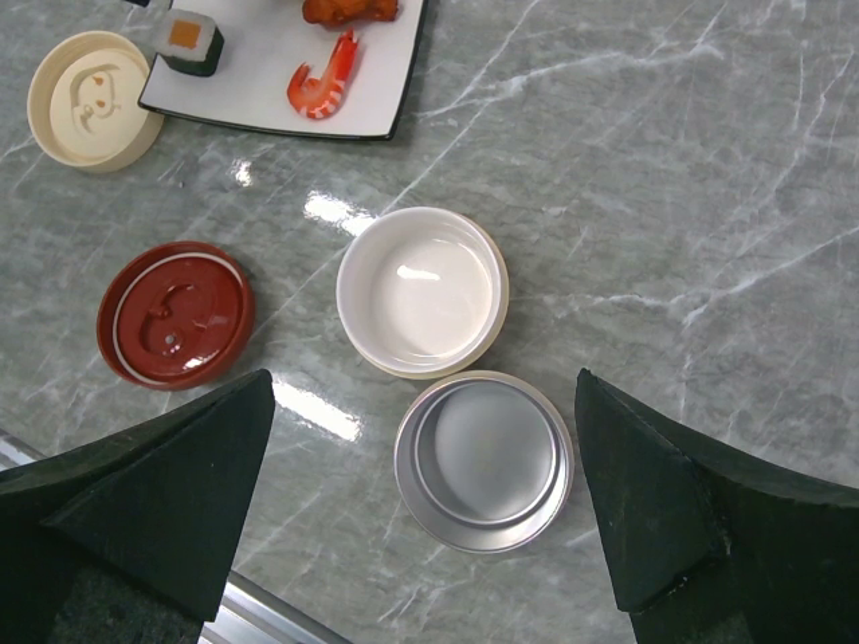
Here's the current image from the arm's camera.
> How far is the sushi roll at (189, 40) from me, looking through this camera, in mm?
Looking through the camera, the sushi roll at (189, 40) is about 407 mm away.
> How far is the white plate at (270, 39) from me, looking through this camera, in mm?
Looking through the camera, the white plate at (270, 39) is about 423 mm away.
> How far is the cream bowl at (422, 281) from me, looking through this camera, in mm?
Looking through the camera, the cream bowl at (422, 281) is about 386 mm away.
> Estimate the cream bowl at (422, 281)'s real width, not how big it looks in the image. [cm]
From the image, the width of the cream bowl at (422, 281) is estimated at 11.3 cm.
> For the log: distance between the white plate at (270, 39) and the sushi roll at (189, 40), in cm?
The sushi roll at (189, 40) lies at a distance from the white plate at (270, 39) of about 6.1 cm.
